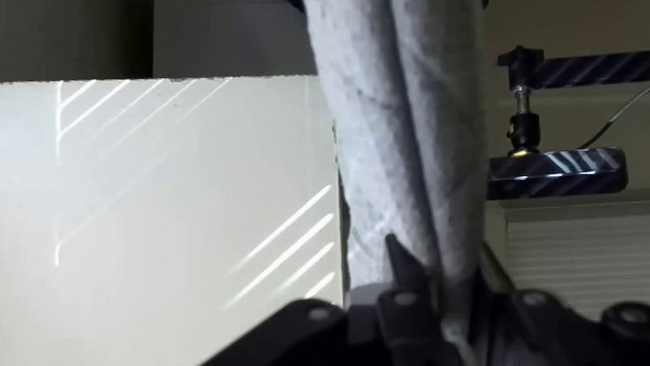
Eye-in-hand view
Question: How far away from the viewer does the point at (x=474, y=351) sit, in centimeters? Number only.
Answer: 14.0

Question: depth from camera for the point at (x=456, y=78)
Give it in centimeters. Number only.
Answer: 13.8

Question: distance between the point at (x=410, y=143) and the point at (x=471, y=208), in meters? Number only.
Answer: 0.023

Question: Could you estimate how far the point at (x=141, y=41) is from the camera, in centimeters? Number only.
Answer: 102.8

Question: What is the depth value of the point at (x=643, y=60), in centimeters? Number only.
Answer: 56.4

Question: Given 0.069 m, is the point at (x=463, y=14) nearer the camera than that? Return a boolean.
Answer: False

